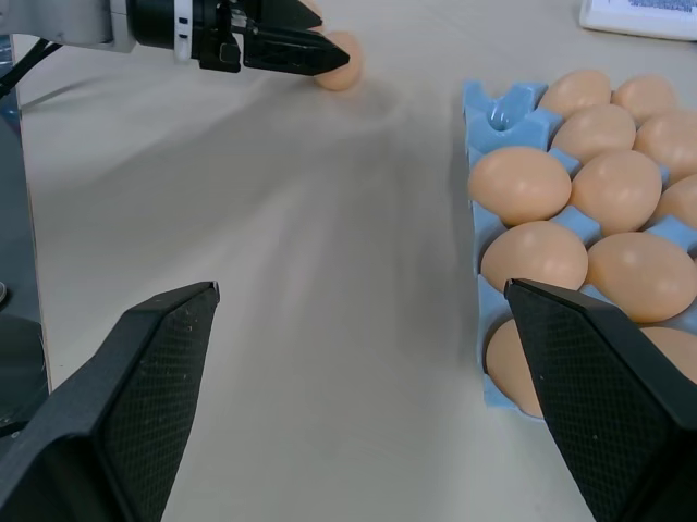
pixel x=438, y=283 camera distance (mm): 234
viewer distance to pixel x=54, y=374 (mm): 201
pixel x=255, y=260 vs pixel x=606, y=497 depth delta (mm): 174
